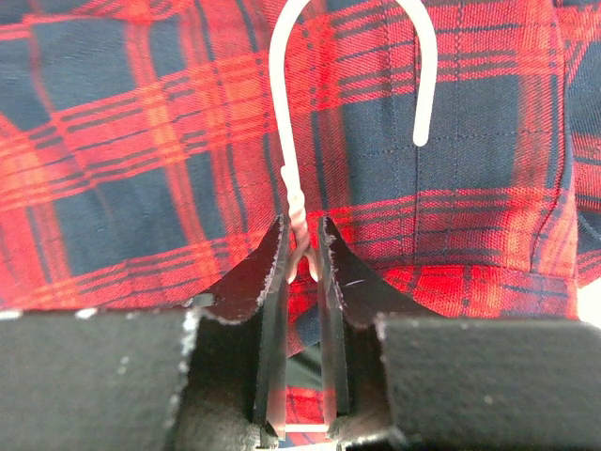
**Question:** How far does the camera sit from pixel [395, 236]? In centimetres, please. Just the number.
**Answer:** 14.9

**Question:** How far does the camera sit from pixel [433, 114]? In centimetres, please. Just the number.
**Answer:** 13.4

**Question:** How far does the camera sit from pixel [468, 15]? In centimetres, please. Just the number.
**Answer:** 12.6

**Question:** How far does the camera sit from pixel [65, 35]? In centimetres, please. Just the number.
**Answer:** 15.5

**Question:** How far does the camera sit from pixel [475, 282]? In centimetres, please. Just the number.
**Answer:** 13.1

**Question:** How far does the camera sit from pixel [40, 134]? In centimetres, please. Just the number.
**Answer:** 16.6

